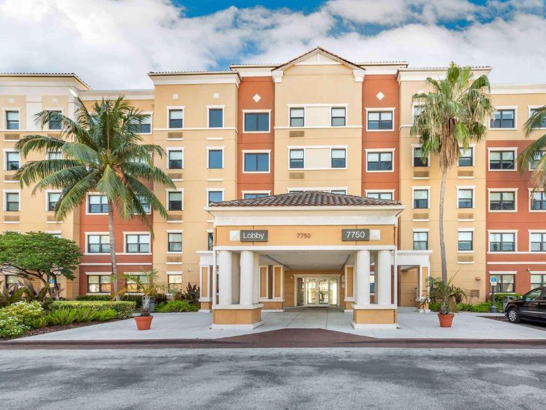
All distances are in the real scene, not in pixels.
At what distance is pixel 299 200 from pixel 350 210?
101 inches

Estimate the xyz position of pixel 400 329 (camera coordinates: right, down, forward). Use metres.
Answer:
(4.73, 4.63, 16.02)

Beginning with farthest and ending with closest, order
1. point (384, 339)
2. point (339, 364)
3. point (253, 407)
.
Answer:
point (384, 339) → point (339, 364) → point (253, 407)

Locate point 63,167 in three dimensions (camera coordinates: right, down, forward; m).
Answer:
(-11.96, -2.12, 24.51)

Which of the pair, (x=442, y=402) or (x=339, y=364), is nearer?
(x=442, y=402)

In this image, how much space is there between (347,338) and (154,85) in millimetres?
22072

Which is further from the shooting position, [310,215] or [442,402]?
[310,215]

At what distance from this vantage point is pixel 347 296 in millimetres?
25637

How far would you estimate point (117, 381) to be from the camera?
911cm

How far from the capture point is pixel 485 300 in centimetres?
2757

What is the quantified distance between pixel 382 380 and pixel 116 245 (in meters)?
24.4

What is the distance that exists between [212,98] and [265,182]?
6.69m

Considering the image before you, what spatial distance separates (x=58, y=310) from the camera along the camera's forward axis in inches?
721

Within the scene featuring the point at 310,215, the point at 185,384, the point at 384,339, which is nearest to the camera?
the point at 185,384

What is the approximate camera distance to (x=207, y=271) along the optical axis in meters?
25.5

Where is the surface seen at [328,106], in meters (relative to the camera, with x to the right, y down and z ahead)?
(3.67, -6.50, 28.58)

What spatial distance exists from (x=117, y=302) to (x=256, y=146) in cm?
1363

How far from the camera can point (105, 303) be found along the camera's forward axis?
2108 centimetres

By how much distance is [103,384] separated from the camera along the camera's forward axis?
29.2ft

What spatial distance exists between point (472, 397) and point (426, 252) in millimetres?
17131

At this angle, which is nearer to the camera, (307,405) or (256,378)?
(307,405)

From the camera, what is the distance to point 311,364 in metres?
10.8

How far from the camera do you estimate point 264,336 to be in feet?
49.2
